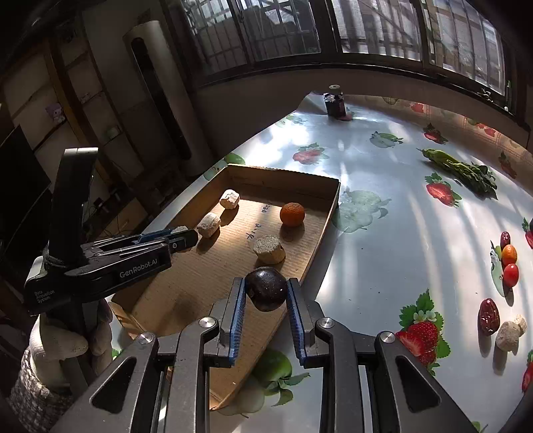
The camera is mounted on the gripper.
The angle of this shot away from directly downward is 46 deg.
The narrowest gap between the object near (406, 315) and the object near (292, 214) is 15.9 cm.
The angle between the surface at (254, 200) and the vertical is 90 deg.
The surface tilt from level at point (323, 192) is 75 deg.
